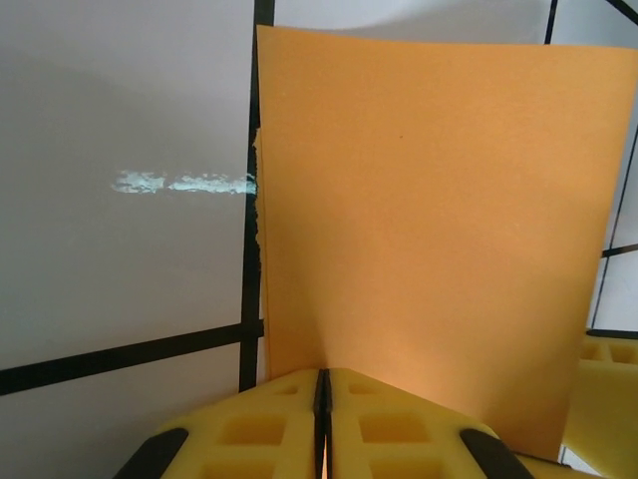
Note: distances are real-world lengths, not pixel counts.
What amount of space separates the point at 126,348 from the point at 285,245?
3.4 cm

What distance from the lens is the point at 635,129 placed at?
0.18 metres

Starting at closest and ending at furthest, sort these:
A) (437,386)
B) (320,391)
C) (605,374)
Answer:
1. (320,391)
2. (437,386)
3. (605,374)

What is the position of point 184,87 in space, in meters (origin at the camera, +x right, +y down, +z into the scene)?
(-0.021, -0.025, 0.063)

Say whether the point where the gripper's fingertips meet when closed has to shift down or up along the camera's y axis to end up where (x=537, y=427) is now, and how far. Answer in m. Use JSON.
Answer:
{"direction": "down", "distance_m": 0.023}

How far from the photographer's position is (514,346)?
0.11 meters

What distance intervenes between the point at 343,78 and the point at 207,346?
5.9 centimetres

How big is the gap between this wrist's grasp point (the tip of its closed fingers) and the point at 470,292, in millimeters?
43

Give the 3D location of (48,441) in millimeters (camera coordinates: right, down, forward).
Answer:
(-43, 32, 62)

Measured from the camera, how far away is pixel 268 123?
0.239 feet

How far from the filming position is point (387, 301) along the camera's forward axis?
93 mm

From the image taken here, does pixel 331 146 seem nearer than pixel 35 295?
No

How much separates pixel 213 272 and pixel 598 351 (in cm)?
14.0

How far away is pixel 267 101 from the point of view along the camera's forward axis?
7.2 centimetres

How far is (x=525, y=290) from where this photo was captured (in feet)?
0.34

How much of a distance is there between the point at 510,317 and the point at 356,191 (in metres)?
0.06

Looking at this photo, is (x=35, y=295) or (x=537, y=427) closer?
(x=35, y=295)

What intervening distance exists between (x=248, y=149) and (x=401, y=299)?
0.164 ft

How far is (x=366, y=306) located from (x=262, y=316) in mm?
25

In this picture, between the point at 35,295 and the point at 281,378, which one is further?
the point at 281,378

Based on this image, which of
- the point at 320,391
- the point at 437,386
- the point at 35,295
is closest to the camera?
the point at 35,295

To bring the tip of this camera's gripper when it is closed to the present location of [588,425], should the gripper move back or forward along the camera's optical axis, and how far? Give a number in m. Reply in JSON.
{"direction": "forward", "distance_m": 0.041}

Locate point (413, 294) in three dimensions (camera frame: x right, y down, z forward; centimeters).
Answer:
(2.3, 1.3, 9.5)

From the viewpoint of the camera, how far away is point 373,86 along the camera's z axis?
8.3 centimetres

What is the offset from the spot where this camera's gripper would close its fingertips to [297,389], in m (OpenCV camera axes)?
(-0.005, -0.005, -0.015)

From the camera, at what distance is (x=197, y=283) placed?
71 millimetres

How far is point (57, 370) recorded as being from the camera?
0.06 meters
